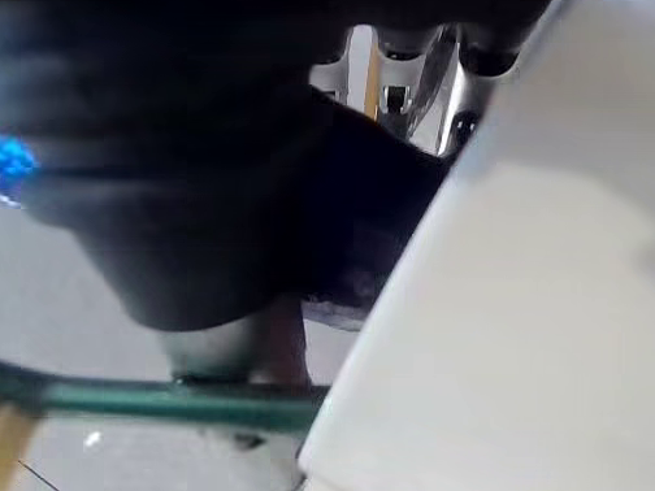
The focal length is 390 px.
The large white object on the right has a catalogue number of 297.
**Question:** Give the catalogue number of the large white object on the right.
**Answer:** Its catalogue number is 297.

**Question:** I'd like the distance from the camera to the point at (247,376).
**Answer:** 9.3 cm

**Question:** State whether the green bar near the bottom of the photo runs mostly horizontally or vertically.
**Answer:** The green bar runs mostly horizontally.

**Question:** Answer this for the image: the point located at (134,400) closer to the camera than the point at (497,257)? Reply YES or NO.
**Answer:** NO

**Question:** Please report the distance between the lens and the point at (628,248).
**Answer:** 6.2 cm

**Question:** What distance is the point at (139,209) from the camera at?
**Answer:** 6.7 cm

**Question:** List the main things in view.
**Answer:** A large white panel-like object, a large dark object, a green bar, a bright blue spot and some shiny metallic parts are in view.

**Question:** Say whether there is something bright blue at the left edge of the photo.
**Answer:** Yes, there is a bright blue spot at the left edge.

